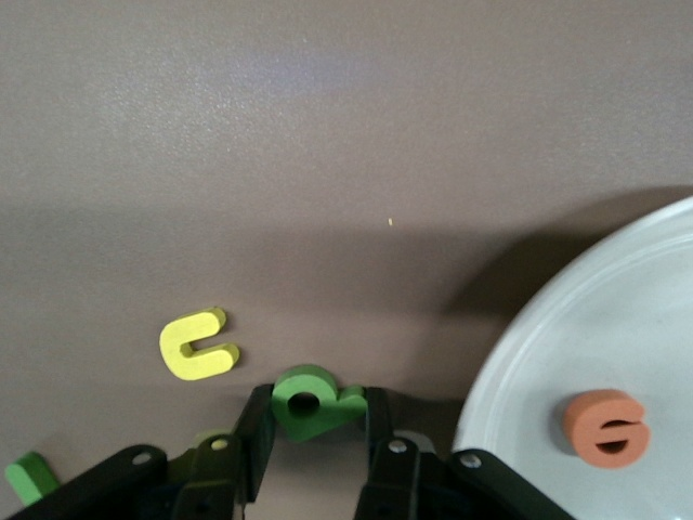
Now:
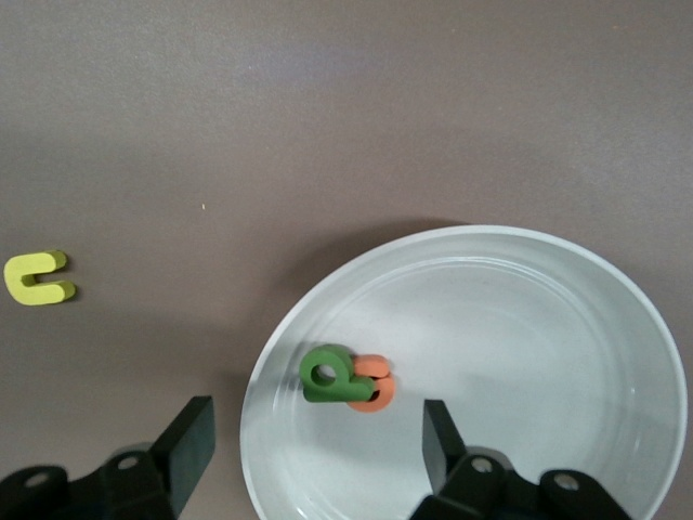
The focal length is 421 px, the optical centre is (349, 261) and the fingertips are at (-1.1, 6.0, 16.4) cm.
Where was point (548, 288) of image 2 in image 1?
out of view
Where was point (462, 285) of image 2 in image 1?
out of view
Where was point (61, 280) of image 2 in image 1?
[223, 344]
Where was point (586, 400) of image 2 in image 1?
out of view
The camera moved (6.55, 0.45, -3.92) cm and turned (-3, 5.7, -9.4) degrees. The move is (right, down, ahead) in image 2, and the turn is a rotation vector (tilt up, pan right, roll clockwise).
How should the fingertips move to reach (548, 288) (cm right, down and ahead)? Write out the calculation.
Match in image 1: out of view, so can't triangulate
Estimated depth ~ 18.5 cm
Right of the camera = (x - centre x) * depth / focal length = (548 - 349) * 18.5 / 421 = 8.7 cm
Down from the camera = (y - centre y) * depth / focal length = (288 - 261) * 18.5 / 421 = 1.2 cm
From the fingertips = (right, down, depth) - fingertips = (8.7, 1.2, 18.5) - (-1.1, 6.0, 16.4) = (9.8, -4.8, 2.1) cm
Between the fingers? no
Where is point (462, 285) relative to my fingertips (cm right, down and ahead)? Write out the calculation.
Match in image 1: out of view, so can't triangulate
Estimated depth ~ 18.7 cm
Right of the camera = (x - centre x) * depth / focal length = (462 - 349) * 18.7 / 421 = 5.0 cm
Down from the camera = (y - centre y) * depth / focal length = (285 - 261) * 18.7 / 421 = 1.1 cm
From the fingertips = (right, down, depth) - fingertips = (5.0, 1.1, 18.7) - (-1.1, 6.0, 16.4) = (6.1, -4.9, 2.3) cm
Between the fingers? no
